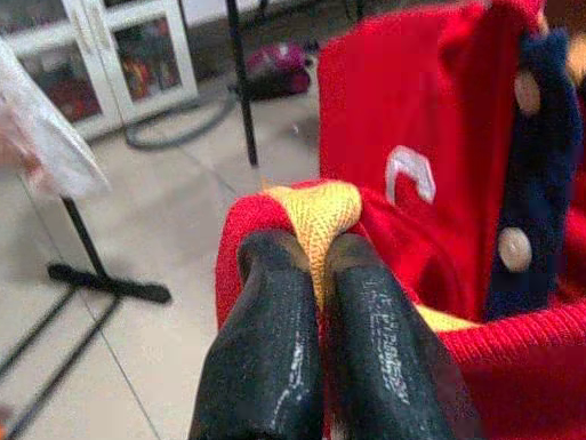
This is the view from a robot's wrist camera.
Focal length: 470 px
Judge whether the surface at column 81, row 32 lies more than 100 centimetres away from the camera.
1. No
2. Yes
2
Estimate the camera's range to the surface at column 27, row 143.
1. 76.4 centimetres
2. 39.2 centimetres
1
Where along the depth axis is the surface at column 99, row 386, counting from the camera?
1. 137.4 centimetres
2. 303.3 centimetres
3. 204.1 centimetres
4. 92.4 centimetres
4
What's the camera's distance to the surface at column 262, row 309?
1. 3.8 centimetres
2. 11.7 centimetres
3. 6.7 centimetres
3
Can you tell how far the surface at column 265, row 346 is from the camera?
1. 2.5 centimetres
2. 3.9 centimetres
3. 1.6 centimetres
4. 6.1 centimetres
4
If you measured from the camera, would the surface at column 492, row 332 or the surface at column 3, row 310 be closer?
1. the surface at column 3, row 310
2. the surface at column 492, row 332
2
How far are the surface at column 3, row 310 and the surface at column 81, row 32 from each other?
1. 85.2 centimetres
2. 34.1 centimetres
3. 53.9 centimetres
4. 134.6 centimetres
1
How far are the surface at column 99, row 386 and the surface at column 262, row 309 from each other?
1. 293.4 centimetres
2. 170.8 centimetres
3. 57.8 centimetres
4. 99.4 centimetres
4
